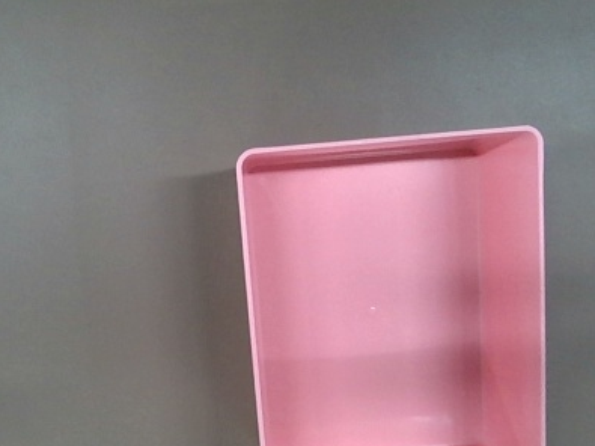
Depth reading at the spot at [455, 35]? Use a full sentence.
The depth at the spot at [455, 35] is 56.7 cm.
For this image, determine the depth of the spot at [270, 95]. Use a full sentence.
From where the picture was taken, the spot at [270, 95] is about 55.0 cm away.
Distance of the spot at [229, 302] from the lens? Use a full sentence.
The spot at [229, 302] is at a depth of 55.9 cm.
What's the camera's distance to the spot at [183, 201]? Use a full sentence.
The distance between the lens and the spot at [183, 201] is 54.7 cm.
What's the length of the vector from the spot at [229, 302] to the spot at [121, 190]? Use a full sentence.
The direct distance between the spot at [229, 302] and the spot at [121, 190] works out to 14.8 cm.
